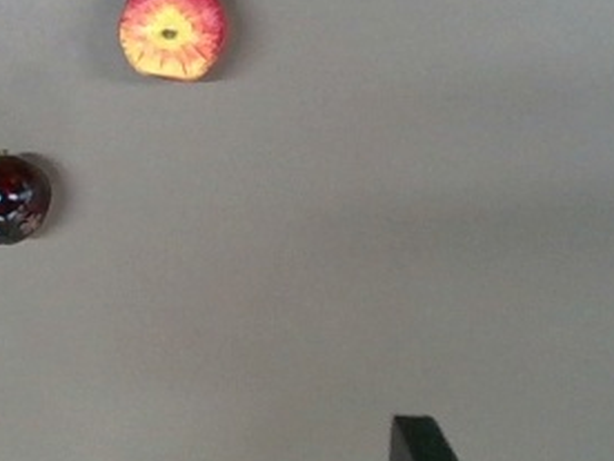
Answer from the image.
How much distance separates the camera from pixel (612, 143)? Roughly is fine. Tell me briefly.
The image puts pixel (612, 143) at a depth of 0.62 m.
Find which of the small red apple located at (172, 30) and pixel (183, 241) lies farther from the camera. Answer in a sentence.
In terms of distance to the camera, between the small red apple located at (172, 30) and pixel (183, 241) the larger belongs to pixel (183, 241).
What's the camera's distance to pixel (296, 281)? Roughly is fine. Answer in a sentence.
From where the picture was taken, pixel (296, 281) is about 0.63 m away.
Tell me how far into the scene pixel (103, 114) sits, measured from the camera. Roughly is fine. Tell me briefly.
The camera sees pixel (103, 114) at a depth of 0.58 m.
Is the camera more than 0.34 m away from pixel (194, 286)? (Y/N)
Y
